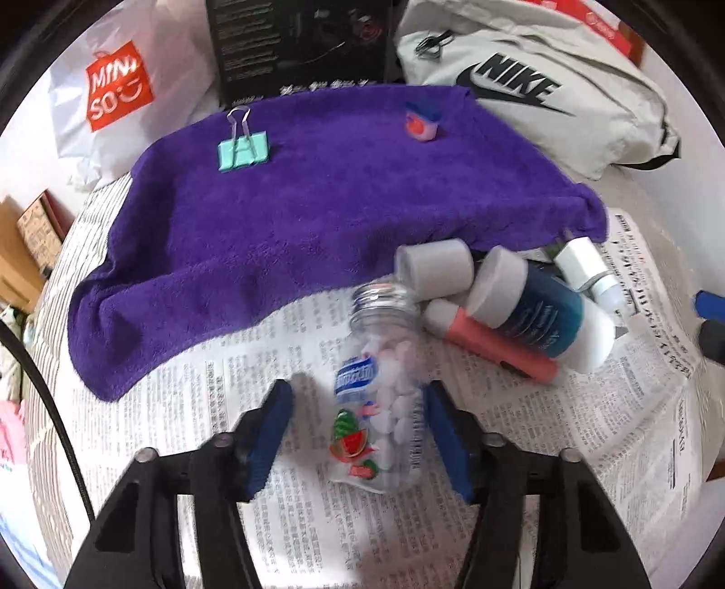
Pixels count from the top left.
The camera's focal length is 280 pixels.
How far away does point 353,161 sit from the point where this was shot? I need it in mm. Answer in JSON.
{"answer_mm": 193}
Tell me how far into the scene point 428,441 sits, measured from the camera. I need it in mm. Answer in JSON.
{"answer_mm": 112}
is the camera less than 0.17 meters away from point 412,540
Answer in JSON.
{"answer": true}
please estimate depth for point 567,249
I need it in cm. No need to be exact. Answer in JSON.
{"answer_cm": 14}
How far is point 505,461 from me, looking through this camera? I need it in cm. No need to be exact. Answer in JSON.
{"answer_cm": 6}
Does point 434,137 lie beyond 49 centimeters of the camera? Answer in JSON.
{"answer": false}
